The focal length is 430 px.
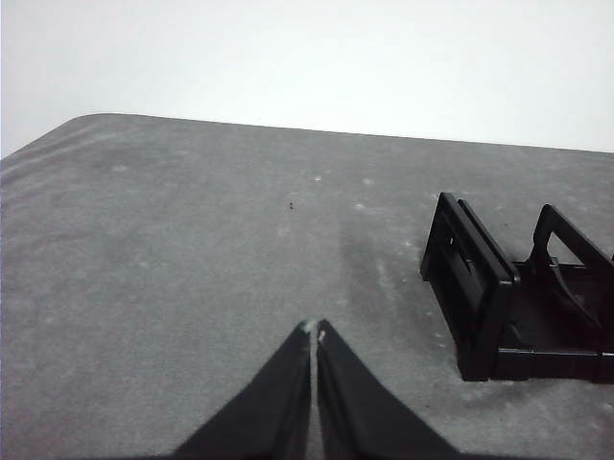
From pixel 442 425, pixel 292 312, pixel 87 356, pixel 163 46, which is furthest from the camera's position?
pixel 163 46

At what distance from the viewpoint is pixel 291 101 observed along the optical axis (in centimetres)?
68.3

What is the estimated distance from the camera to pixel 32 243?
14.79 inches

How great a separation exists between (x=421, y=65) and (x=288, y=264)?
43.0 cm

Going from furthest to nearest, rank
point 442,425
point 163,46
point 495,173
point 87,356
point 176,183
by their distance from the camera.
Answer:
1. point 163,46
2. point 495,173
3. point 176,183
4. point 87,356
5. point 442,425

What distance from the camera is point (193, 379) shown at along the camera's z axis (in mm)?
264

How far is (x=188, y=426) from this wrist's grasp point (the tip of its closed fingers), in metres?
0.153

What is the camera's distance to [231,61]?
2.148ft

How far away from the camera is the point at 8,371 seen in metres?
0.259

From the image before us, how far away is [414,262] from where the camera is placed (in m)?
0.394

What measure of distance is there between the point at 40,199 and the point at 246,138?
0.289 m

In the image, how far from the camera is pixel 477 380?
0.279m

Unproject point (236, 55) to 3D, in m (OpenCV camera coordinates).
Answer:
(-0.116, -0.261, 0.650)

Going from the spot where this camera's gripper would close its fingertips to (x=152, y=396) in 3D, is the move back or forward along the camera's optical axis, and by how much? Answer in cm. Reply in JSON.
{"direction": "forward", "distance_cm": 12.9}

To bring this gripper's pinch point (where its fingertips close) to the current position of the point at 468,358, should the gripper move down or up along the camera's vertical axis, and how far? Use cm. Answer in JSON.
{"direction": "down", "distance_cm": 5.1}

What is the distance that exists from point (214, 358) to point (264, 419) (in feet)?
0.709

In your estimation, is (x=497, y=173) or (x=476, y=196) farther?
(x=497, y=173)

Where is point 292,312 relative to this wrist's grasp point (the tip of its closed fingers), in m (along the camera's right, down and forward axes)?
(-0.017, 0.031, 0.199)

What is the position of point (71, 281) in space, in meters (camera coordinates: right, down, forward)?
(-0.186, 0.039, 0.335)

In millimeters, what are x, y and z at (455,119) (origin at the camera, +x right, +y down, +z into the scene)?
(223, -177, 693)

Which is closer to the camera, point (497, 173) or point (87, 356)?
point (87, 356)

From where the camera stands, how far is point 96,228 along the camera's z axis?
403 mm

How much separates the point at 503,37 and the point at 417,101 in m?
0.142

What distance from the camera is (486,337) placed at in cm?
26.4

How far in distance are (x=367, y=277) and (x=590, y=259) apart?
16.0 centimetres

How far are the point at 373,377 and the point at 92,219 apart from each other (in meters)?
0.396
